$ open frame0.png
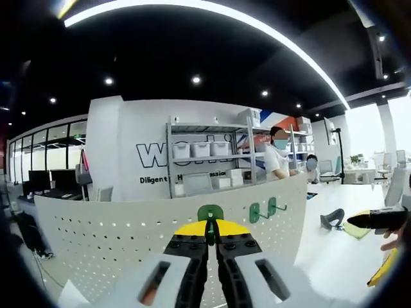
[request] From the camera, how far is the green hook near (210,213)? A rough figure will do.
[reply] 11 centimeters.
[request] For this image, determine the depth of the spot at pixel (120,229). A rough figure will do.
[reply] 16 centimeters.
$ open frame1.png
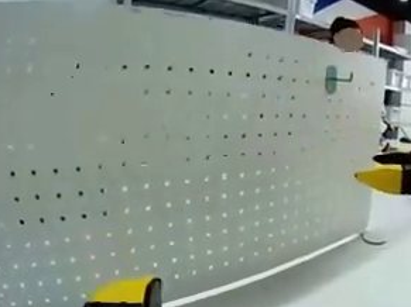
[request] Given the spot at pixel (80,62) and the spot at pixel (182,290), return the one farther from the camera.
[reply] The spot at pixel (182,290).
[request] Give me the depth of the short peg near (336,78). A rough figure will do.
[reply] 43 centimeters.
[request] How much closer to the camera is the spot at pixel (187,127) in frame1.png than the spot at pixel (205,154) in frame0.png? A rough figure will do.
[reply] 186 centimeters.
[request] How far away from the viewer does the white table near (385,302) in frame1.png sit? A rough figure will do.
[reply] 34 centimeters.
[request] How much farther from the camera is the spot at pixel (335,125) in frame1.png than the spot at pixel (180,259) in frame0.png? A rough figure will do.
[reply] 39 centimeters.
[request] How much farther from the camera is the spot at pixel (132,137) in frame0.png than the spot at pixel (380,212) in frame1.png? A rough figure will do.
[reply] 163 centimeters.
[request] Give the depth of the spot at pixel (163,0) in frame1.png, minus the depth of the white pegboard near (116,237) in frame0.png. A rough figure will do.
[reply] 219 centimeters.
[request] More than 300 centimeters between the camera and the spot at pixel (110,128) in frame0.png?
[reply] No.
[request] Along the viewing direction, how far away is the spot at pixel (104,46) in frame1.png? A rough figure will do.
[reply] 28 centimeters.
